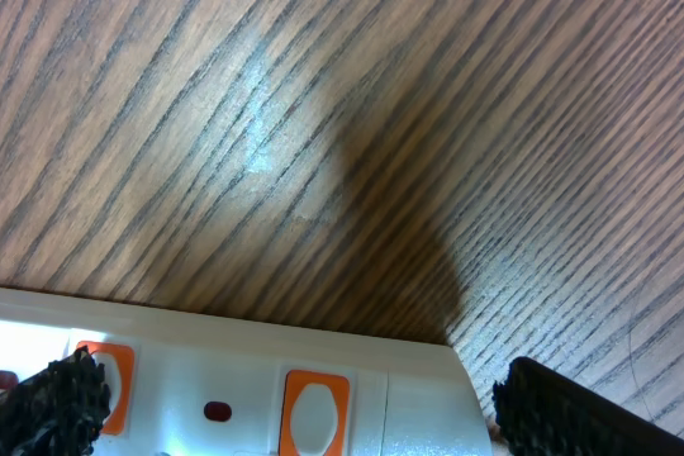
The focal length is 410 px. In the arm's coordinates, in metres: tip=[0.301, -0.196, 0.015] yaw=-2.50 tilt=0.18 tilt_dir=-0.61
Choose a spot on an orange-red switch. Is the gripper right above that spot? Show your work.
Orange-red switch: pixel (316, 408)
Where the gripper would land: (308, 364)
Gap right in the picture: about 0.002 m
Gap up in the picture: about -0.010 m
Picture right, in the arm's axes = (cos(yaw), sin(yaw)) = (cos(-2.50), sin(-2.50)) = (-0.801, -0.598)
Picture up, in the arm's axes = (-sin(yaw), cos(yaw)) = (0.598, -0.801)
Move = gap right * picture right + gap up * picture up = 0.002 * (-0.801, -0.598) + (-0.010) * (0.598, -0.801) = (-0.008, 0.007) m
New position = tip + move = (0.301, -0.196) + (-0.008, 0.007) = (0.293, -0.189) m
Distance to move = sqrt((-0.008)^2 + 0.007^2) = 0.011 m
Lined up (within 0.02 m)? 0.011 < 0.02, so yes
